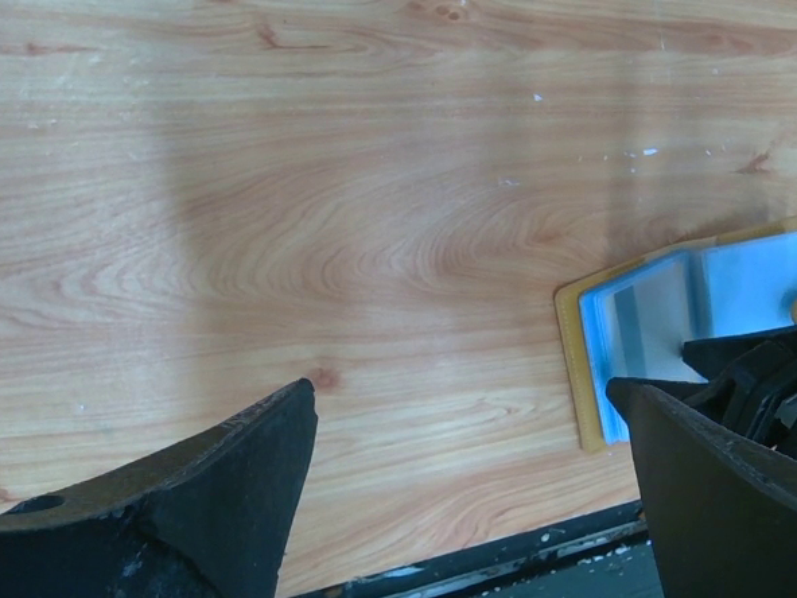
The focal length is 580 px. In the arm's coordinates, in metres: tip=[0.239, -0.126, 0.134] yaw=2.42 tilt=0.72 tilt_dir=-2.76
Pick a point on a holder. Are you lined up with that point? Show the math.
Holder: at (703, 303)
Going straight down, the gripper lands at: (368, 298)
Offset right in the picture ≈ 0.181 m
Offset up in the picture ≈ -0.012 m
Picture right, in the arm's axes = (cos(yaw), sin(yaw)) = (cos(2.42), sin(2.42)) = (-0.751, 0.661)
Picture up, in the arm's axes = (-sin(yaw), cos(yaw)) = (-0.661, -0.751)
Move = offset right × picture right + offset up × picture up = 0.181 × (-0.751, 0.661) + (-0.012) × (-0.661, -0.751) = (-0.128, 0.129) m
Target = tip + move = (0.239, -0.126) + (-0.128, 0.129) = (0.111, 0.003) m
Distance to move = √((-0.128)² + 0.129²) = 0.182 m
Lined up (within 0.02 m)? 0.182 ≥ 0.02, so no
